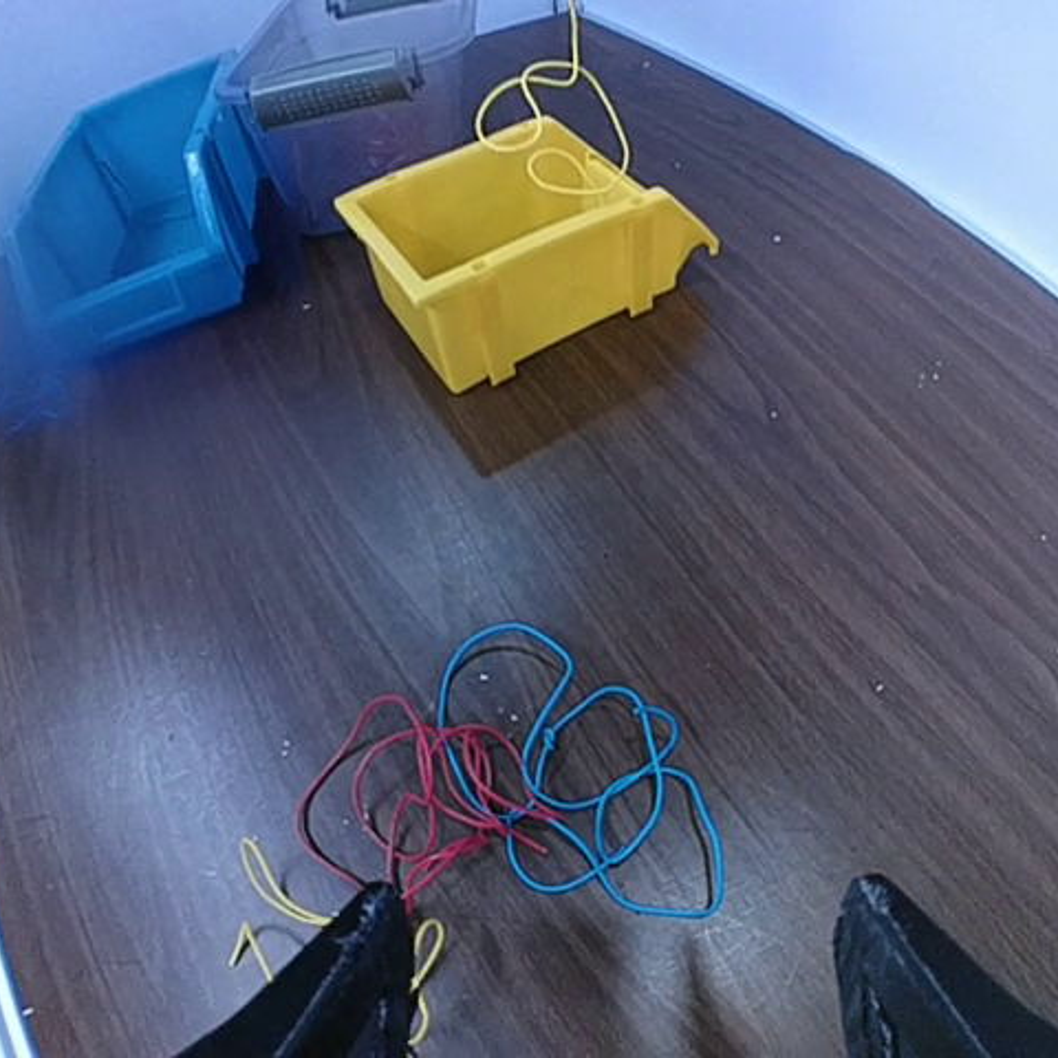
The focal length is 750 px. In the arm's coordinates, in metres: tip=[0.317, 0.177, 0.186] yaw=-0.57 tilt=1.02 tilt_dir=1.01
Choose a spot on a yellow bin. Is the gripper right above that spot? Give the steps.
Yellow bin: pixel (494, 265)
Spot straight below the gripper: (634, 960)
Offset right in the image ≈ -0.057 m
Offset up in the image ≈ 0.275 m
Image right, in the arm's axes = (cos(yaw), sin(yaw)) = (cos(-0.57), sin(-0.57)) = (0.842, -0.540)
Image up, in the arm's axes = (-sin(yaw), cos(yaw)) = (0.540, 0.842)
Move = offset right × image right + offset up × image up = -0.057 × (0.842, -0.540) + 0.275 × (0.540, 0.842) = (0.101, 0.262) m
Goal = tip + move = (0.317, 0.177) + (0.101, 0.262) = (0.418, 0.439) m
Length of the move = √(0.101² + 0.262²) = 0.281 m
Lined up (within 0.02 m)? 0.281 ≥ 0.02, so no
